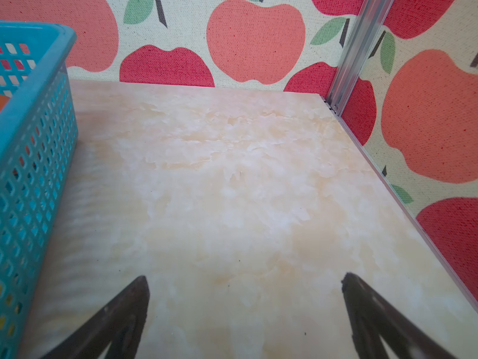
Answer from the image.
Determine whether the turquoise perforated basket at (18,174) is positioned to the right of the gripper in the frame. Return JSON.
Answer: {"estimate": false}
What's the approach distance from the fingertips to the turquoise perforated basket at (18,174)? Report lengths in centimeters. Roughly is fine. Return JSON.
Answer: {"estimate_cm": 5}
